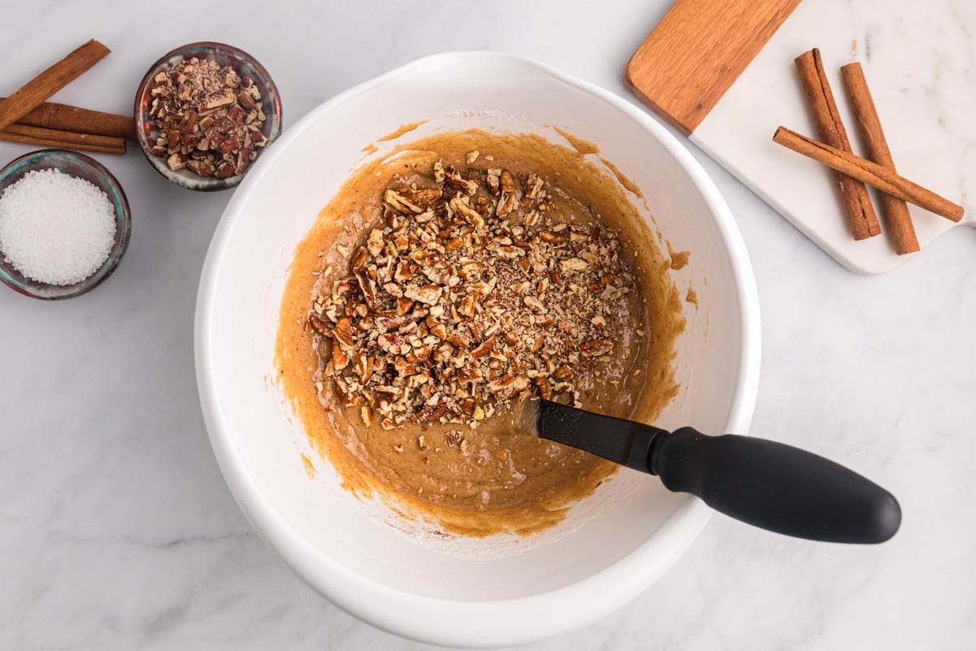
the cinnamon stick @ <836, 140> length estimate: 4 inches
camera-to-cinnamon stick @ <836, 140> distance: 18 inches
3D distance between the cinnamon stick @ <836, 140> and the small glass bowl @ <221, 58>: 12 inches
true width of the glass bowl with chopped pecan @ <206, 114>: 3 inches
the small glass bowl @ <221, 58>_width: 3 inches
